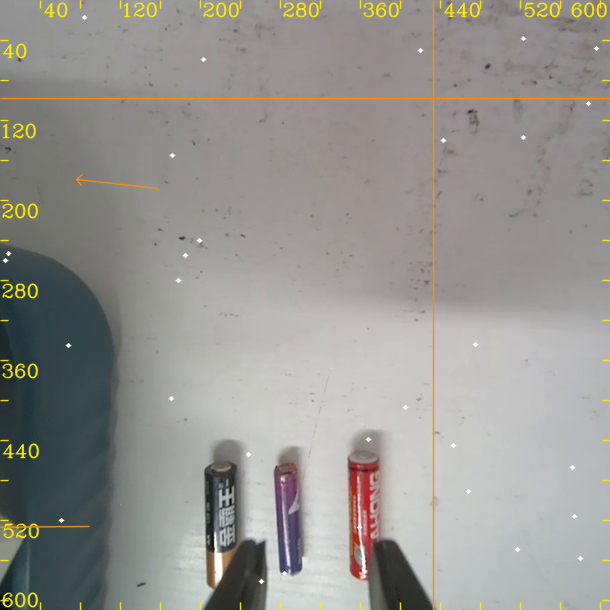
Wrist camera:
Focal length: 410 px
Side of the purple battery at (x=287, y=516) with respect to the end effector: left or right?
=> left
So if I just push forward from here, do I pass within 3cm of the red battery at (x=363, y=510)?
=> No
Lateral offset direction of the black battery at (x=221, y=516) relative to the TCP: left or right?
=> left
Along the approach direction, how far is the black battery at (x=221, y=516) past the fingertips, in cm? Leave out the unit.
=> 5.8
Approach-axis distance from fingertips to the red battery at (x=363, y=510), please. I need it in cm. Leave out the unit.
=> 5.7
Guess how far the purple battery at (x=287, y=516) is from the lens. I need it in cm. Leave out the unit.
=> 17.3
